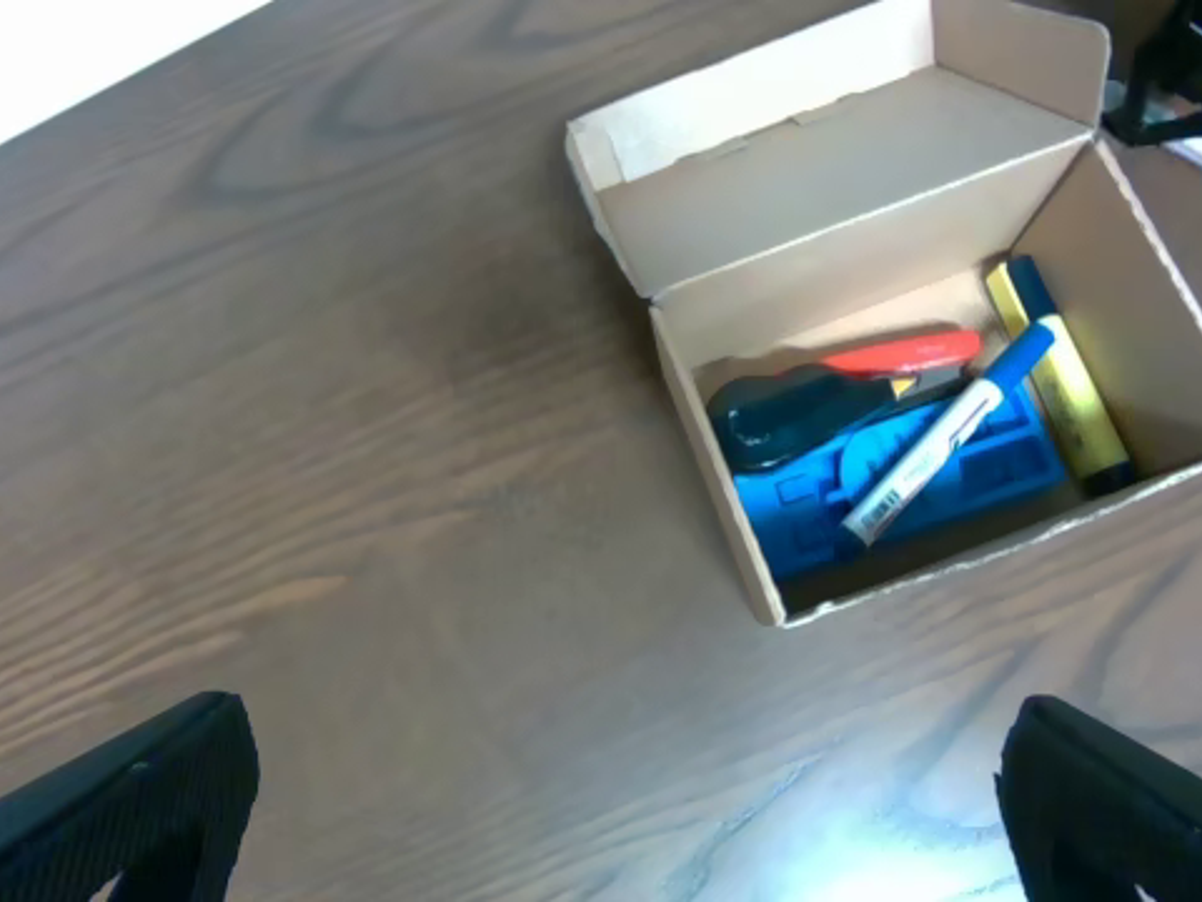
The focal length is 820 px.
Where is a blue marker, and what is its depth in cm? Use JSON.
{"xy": [872, 514], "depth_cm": 35.9}
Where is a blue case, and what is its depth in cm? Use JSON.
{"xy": [1005, 467], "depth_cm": 37.1}
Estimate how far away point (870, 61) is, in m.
0.417
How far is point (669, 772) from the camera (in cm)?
37.8
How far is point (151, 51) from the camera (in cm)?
49.5
